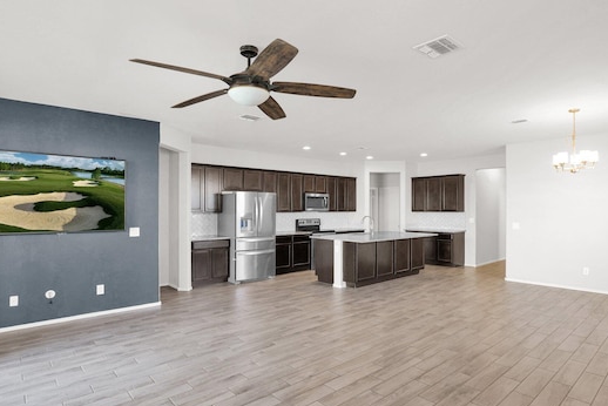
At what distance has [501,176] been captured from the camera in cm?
985

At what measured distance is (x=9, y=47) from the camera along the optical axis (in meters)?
3.03

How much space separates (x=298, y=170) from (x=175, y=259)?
3.67 metres

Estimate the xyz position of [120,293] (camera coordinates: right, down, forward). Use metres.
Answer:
(-2.57, 1.29, 5.13)

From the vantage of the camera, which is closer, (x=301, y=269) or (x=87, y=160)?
(x=87, y=160)

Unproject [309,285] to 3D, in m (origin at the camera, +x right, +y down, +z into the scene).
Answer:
(0.11, 1.57, 6.69)

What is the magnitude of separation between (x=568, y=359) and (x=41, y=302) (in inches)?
234

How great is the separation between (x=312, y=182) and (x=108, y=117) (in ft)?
16.0

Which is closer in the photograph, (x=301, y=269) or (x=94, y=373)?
(x=94, y=373)

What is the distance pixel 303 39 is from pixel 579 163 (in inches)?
175

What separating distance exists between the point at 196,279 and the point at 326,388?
4.48 meters

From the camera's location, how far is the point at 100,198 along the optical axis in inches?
197

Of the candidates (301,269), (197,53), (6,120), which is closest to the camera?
(197,53)

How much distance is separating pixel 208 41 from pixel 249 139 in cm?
386

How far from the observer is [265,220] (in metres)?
7.41

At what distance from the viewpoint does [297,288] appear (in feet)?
21.3

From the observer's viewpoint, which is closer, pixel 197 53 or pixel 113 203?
pixel 197 53

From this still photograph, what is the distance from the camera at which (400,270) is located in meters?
7.17

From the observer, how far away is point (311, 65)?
10.5ft

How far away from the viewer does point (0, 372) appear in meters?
3.29

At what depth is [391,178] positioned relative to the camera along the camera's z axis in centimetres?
1108

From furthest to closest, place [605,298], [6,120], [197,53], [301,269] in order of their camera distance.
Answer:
[301,269]
[605,298]
[6,120]
[197,53]

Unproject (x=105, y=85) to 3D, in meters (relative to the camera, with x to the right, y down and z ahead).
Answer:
(-2.07, -1.23, 3.89)
